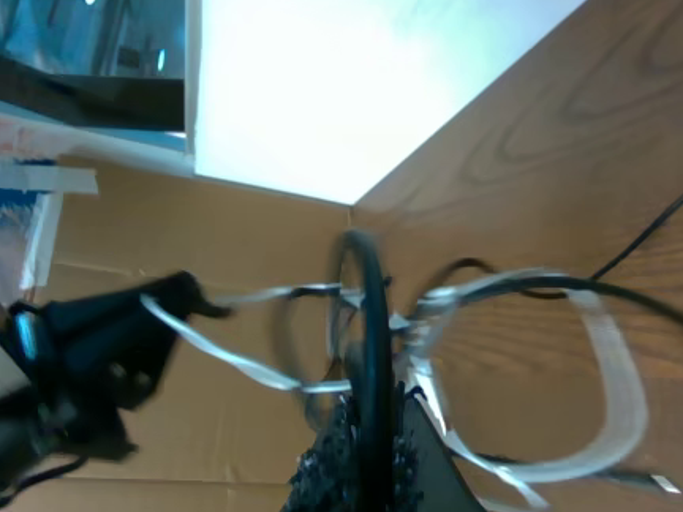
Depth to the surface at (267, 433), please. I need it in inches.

It's about 41.4in away.

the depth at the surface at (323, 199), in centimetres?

116.7cm, roughly.

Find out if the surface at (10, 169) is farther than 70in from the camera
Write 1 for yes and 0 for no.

0

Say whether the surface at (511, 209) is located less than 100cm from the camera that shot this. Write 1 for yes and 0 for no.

1

